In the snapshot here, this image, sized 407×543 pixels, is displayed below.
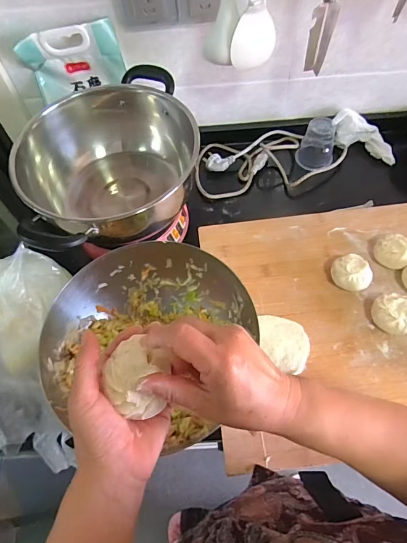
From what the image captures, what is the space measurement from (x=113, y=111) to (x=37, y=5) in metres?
0.202

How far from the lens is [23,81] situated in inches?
25.86

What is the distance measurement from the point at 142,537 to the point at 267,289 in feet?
3.095

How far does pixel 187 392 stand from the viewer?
0.270 meters

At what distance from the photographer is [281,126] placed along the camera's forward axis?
2.441ft

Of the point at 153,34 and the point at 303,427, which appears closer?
the point at 303,427

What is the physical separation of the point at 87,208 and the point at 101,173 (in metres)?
0.071

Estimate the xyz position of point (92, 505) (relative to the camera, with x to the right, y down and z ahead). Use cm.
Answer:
(-7.9, 16.7, 25.9)

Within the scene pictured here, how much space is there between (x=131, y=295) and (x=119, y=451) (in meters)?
0.320

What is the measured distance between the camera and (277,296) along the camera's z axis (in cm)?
59.0

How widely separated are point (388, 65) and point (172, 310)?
1.912ft

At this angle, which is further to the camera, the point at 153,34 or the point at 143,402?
the point at 153,34

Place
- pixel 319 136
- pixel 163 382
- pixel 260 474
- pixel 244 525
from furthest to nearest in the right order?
pixel 319 136 → pixel 260 474 → pixel 244 525 → pixel 163 382

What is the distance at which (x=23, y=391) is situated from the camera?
0.433 metres

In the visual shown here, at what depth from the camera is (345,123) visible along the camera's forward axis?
716 millimetres

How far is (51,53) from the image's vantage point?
0.595m

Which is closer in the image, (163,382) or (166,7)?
(163,382)

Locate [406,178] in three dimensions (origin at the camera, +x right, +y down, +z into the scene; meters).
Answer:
(0.413, -0.189, 0.736)

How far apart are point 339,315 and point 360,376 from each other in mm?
96

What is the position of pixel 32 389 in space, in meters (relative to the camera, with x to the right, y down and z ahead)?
(-0.206, 0.142, 0.438)

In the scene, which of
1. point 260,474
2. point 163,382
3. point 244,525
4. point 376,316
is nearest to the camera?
point 163,382

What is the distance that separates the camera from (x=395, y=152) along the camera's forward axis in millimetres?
730

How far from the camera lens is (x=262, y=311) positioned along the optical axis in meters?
0.586
